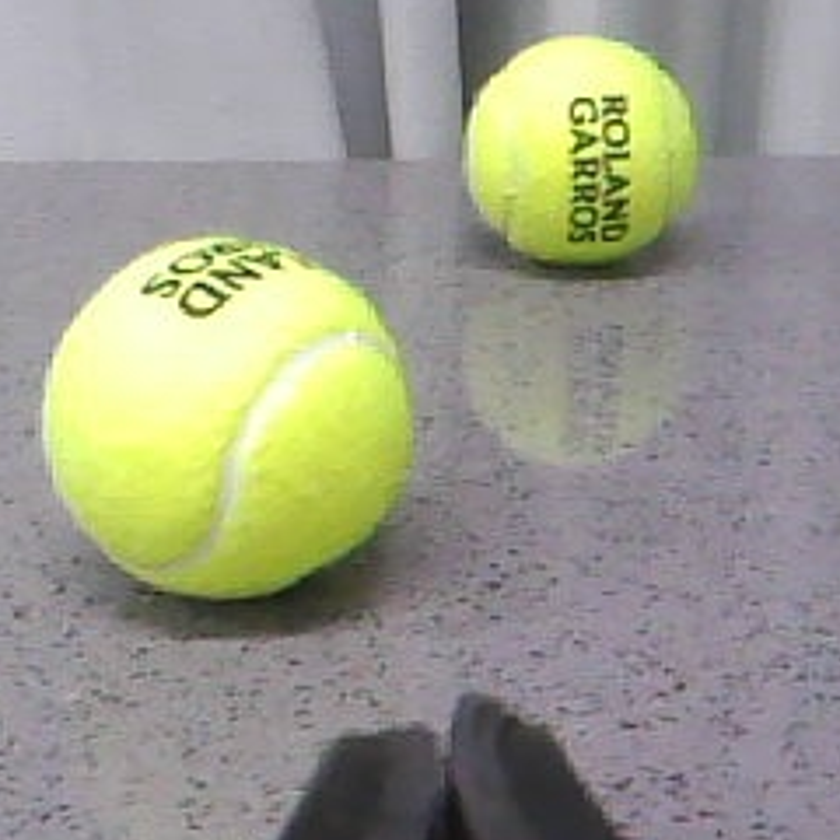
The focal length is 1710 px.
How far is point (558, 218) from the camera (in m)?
0.50
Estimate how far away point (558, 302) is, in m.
0.49
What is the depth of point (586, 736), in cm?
28.8
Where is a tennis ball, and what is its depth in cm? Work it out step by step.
Location: (232, 418)
Endpoints: (43, 418), (414, 418)
Apparent size = 414 - 43 = 371 px
True size ≈ 6.9 cm
Distance from the camera = focal length × true size / apparent size = 1710 × 6.9 / 371 = 31.8 cm
